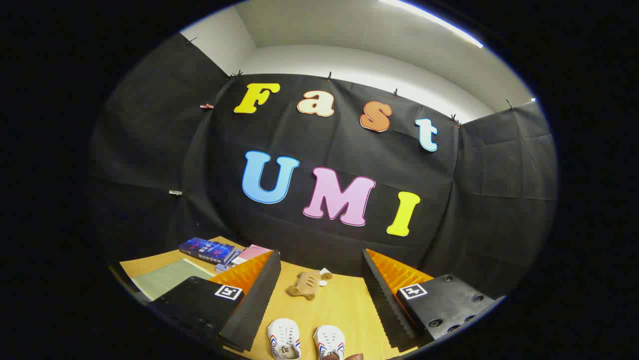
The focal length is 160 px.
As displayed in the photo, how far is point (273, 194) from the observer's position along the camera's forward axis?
947mm

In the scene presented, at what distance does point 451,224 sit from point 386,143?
811mm

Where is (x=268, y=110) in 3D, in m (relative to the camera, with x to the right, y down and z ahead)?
(-0.393, -0.620, 1.002)

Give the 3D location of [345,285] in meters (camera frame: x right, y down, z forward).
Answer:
(0.107, 0.562, 0.670)

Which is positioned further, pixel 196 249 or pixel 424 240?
pixel 424 240

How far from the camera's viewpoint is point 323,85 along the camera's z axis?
1.000 meters

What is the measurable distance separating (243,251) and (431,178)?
121.3 cm

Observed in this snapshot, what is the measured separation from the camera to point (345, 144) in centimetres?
95.1

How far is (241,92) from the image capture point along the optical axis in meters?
1.031

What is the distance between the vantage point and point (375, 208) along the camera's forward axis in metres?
0.924

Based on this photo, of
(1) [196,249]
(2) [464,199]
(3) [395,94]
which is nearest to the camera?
(1) [196,249]

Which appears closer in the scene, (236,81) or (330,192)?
(330,192)

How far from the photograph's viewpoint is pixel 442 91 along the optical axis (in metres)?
1.020

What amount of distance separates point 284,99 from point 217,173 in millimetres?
772

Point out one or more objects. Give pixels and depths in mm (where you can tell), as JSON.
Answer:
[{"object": "pale green mat", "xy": [169, 279]}, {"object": "small brown plush toy", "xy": [306, 285], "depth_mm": 553}, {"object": "wooden table", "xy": [339, 305], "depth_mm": 489}, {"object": "pink book", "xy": [252, 253], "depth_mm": 675}]

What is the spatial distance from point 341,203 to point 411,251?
2.033 ft

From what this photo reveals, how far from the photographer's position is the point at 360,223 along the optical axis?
3.003 feet

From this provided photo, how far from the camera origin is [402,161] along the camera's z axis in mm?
949
